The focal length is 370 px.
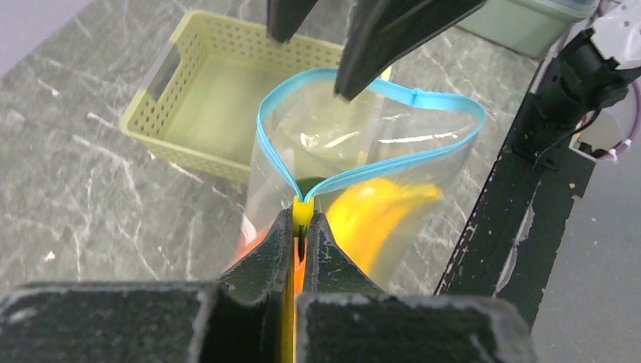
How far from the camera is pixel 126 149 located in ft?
1.700

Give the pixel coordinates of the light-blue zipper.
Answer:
(372, 169)

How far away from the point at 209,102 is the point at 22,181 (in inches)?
10.70

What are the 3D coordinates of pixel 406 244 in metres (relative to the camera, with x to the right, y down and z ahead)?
(0.107, 0.078, 0.458)

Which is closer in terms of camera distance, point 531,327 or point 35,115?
point 531,327

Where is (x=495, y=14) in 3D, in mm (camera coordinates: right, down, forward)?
(272, -258, 561)

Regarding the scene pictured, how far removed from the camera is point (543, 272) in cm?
46.5

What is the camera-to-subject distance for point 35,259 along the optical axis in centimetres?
45.8

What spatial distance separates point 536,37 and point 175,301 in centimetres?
67.4

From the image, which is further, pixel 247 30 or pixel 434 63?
pixel 434 63

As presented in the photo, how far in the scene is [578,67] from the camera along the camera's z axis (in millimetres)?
445

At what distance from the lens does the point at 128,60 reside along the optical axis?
0.577m

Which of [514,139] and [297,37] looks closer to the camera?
[297,37]

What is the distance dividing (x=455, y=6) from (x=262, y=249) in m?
0.136

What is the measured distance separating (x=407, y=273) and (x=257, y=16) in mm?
476

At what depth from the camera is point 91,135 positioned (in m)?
0.525

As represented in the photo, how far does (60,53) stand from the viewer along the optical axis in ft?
1.899

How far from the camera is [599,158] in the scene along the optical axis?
530 millimetres
